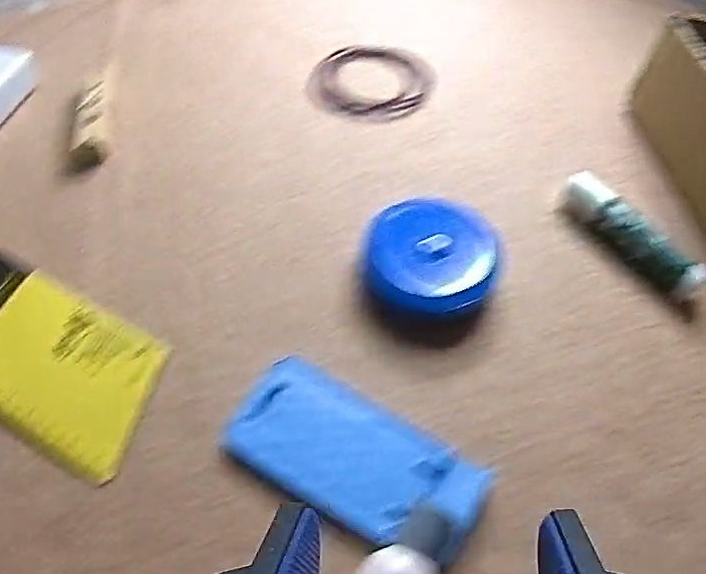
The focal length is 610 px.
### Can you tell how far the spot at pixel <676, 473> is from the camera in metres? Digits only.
0.189

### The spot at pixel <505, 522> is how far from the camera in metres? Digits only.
0.177

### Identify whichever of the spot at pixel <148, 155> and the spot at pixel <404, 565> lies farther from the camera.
spot at pixel <148, 155>

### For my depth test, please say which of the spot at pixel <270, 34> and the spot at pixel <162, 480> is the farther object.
spot at pixel <270, 34>

